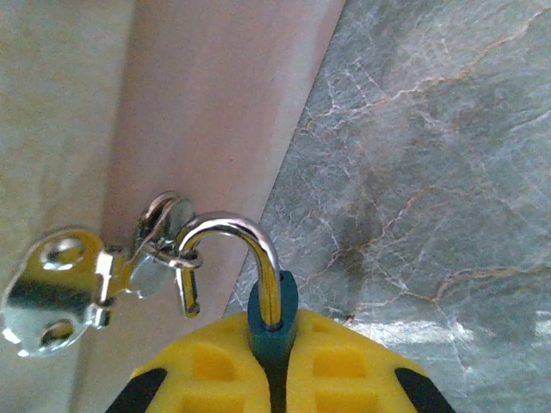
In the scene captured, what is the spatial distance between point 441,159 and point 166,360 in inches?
3.26

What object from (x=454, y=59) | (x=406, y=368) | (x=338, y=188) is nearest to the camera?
(x=406, y=368)

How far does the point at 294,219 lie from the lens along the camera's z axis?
0.115 metres

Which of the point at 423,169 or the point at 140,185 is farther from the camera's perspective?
the point at 423,169

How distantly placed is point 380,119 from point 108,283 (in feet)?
0.261

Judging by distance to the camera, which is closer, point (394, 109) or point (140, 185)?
point (140, 185)

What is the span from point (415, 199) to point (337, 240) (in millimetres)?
28

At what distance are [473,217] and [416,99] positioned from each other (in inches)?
1.39

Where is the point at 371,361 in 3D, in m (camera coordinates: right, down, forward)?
(0.018, 0.031, 0.065)

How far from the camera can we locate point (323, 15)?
0.090 metres

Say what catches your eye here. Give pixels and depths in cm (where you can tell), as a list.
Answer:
- padlock (273, 321): 7.0 cm
- silvery shackle (228, 225): 6.6 cm
- small ring (176, 256)

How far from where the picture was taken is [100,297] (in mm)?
64

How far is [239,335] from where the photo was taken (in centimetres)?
7.6

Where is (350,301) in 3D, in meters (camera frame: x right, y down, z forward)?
(0.024, 0.033, 0.112)

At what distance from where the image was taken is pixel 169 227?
71mm

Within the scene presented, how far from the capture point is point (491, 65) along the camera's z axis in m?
0.081

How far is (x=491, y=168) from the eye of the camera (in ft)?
0.282

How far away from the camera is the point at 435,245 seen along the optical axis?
96 mm
